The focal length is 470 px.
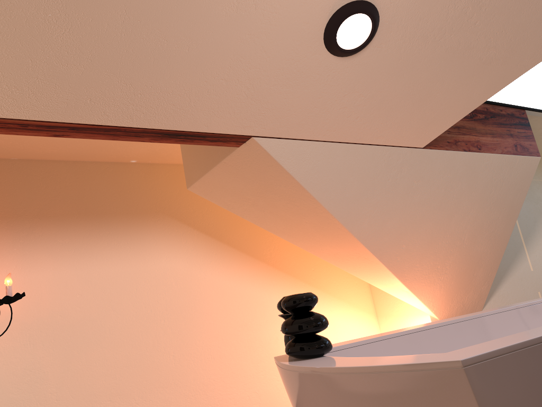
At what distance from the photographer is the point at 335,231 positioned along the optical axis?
8.55 ft

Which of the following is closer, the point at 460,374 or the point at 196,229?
the point at 460,374

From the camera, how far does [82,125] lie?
1.67m

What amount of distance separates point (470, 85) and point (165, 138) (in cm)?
155

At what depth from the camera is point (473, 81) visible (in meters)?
2.36

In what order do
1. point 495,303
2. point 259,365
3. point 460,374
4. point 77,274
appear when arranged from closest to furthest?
point 460,374, point 77,274, point 259,365, point 495,303

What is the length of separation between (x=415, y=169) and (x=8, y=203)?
91.7 inches

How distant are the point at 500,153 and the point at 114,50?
2.47 m

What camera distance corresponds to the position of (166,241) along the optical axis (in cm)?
311

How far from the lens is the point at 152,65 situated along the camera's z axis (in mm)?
1619

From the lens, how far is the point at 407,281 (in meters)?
3.03

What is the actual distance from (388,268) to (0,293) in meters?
2.22

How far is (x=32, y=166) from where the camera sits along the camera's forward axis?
2820mm

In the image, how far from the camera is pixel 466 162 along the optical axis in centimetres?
284

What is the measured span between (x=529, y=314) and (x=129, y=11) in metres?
2.25

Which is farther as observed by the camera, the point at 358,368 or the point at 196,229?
the point at 196,229

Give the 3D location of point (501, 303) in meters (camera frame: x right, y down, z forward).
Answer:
(1.88, 0.66, 3.83)

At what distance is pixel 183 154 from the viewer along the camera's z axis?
2.70 m

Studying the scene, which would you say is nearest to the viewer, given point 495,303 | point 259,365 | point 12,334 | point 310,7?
point 310,7

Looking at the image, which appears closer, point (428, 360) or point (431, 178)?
point (428, 360)

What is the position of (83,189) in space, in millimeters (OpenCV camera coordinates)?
(-1170, -202, 2933)

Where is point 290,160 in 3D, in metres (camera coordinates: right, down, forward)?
(0.09, -0.29, 2.18)

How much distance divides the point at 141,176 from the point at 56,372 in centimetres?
131
